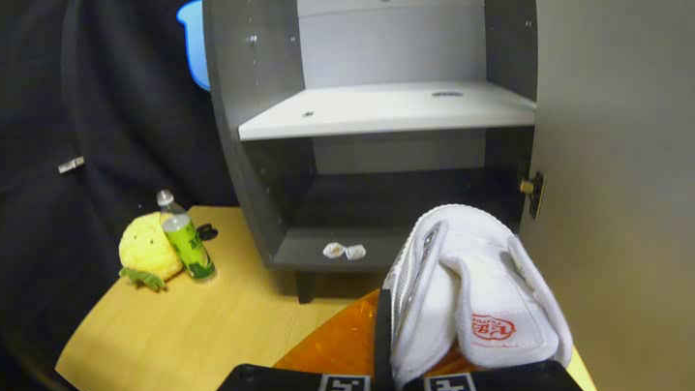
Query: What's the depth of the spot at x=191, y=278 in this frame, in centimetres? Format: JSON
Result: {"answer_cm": 55.3}
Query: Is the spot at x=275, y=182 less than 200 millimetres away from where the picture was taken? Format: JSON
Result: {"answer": false}
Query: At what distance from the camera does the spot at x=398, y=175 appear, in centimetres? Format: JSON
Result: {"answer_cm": 59.6}
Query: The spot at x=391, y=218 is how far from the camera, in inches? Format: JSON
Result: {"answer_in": 18.2}
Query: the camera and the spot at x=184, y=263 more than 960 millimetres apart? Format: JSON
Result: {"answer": false}
